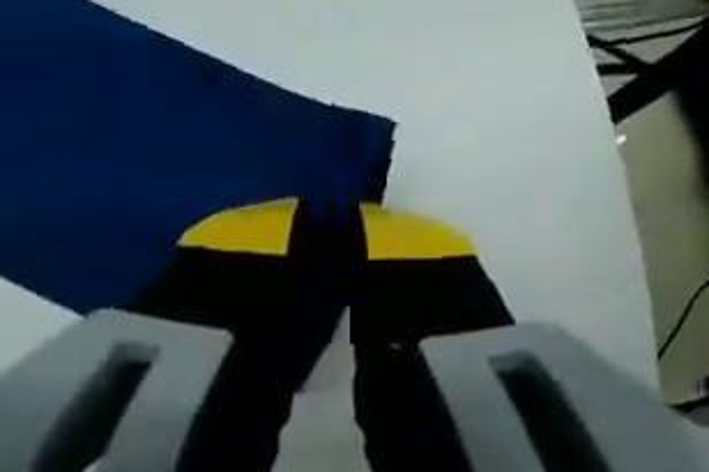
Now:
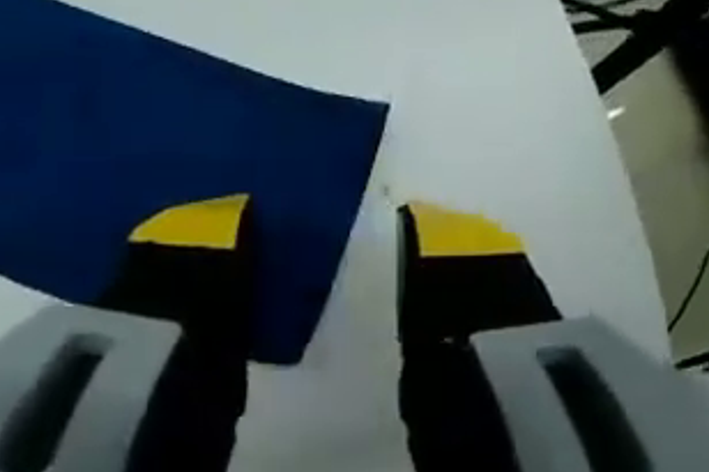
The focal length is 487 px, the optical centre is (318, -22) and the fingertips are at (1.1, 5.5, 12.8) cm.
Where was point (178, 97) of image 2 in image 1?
[186, 101]
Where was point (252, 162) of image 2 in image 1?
[259, 172]
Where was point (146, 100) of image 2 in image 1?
[153, 101]
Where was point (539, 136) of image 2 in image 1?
[555, 170]
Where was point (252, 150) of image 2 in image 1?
[259, 161]
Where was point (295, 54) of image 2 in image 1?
[308, 63]
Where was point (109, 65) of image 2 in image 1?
[118, 63]
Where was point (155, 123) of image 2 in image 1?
[161, 125]
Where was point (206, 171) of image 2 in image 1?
[212, 179]
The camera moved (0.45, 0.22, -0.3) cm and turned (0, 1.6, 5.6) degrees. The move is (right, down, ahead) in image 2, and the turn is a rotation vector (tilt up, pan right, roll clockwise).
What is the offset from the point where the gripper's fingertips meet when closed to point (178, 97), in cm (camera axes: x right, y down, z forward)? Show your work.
Same point in image 1: (186, 101)
Lens distortion: too large to triangulate
Depth ≈ 15.1 cm
Right of the camera ≈ -4.6 cm
Down from the camera ≈ 3.9 cm
Offset = (right, down, depth) - fingertips = (-4.6, 3.9, 15.1) - (1.1, 5.5, 12.8) = (-5.7, -1.6, 2.3) cm
If I closed now, would that point be between the fingertips? no
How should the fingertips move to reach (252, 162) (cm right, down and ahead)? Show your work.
Same point in image 1: (259, 172)
Lens distortion: too large to triangulate
Depth ≈ 14.2 cm
Right of the camera ≈ -2.0 cm
Down from the camera ≈ 5.7 cm
Offset = (right, down, depth) - fingertips = (-2.0, 5.7, 14.2) - (1.1, 5.5, 12.8) = (-3.1, 0.2, 1.4) cm
If I closed now, would that point be between the fingertips? maybe
